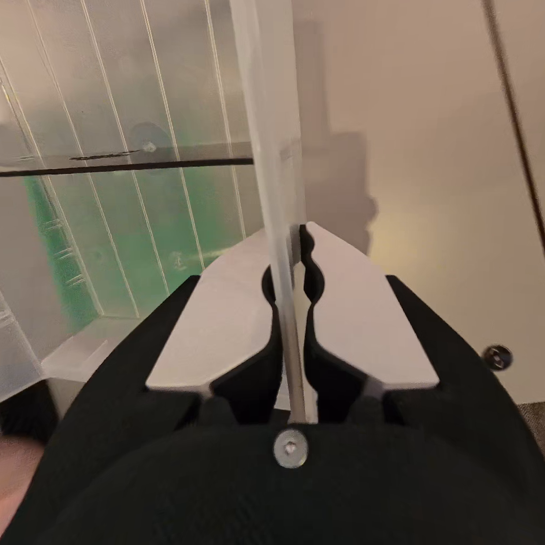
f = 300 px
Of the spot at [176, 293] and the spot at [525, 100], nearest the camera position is the spot at [176, 293].
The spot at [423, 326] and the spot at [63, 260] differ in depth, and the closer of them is the spot at [423, 326].
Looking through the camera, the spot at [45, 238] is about 21.0 centimetres away.
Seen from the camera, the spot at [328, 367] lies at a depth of 7.1 centimetres.
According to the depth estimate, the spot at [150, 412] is 6.5 centimetres from the camera.
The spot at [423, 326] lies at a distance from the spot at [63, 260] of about 23.4 centimetres.
